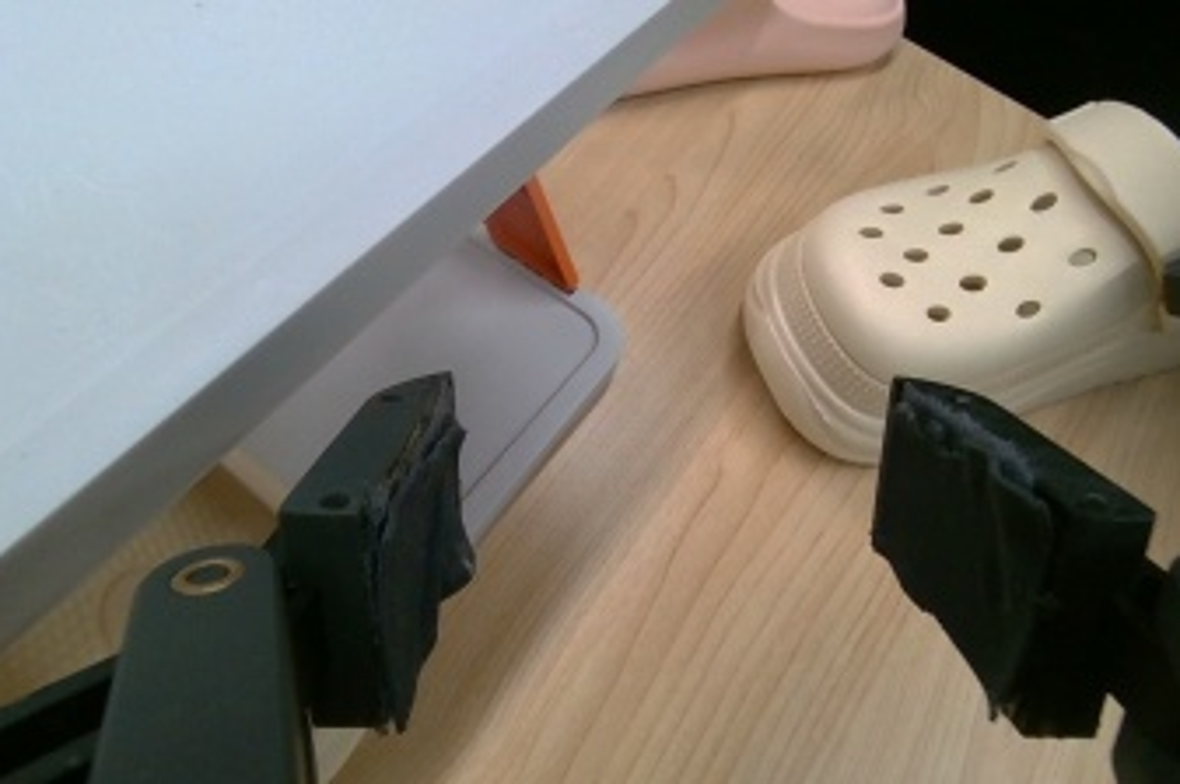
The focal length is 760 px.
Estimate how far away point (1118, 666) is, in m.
0.073
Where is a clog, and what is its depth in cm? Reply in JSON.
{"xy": [978, 264], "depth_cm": 26.6}
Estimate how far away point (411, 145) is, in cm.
9.9
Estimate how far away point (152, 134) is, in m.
0.093
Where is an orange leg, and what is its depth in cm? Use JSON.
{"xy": [533, 236], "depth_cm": 28.2}
